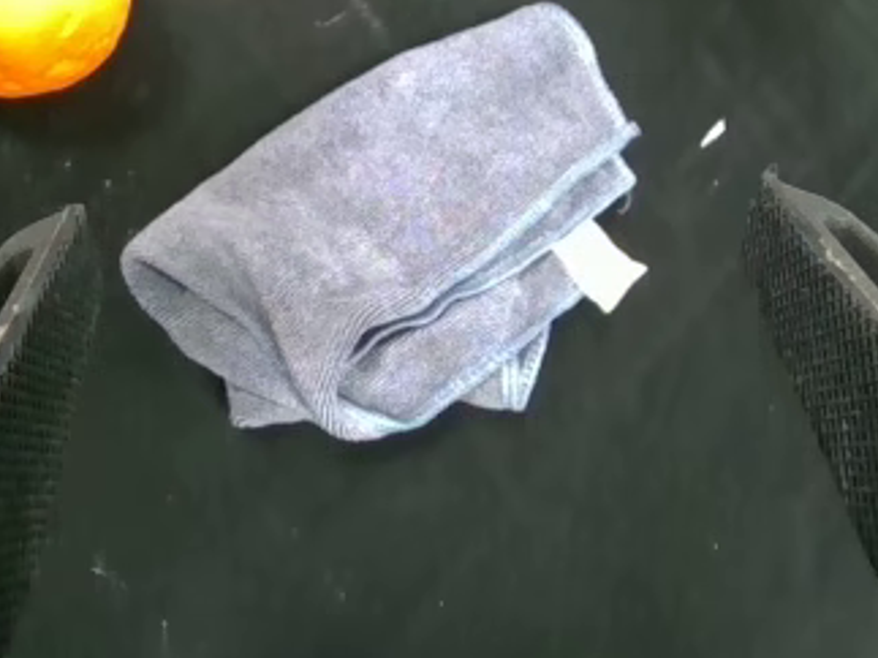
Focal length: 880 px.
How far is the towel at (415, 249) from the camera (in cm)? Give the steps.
Actual size ≈ 12.0 cm
Edges: (317, 101), (520, 406)
Size in the image = √((520 - 317)² + (406 - 101)²) = 366 px
Distance from the camera = focal length · actual size / size in the image = 880 · 12.0 / 366 = 28.9 cm
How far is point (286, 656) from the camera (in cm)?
24.8
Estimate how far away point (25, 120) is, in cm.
27.1
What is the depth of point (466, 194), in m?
0.293
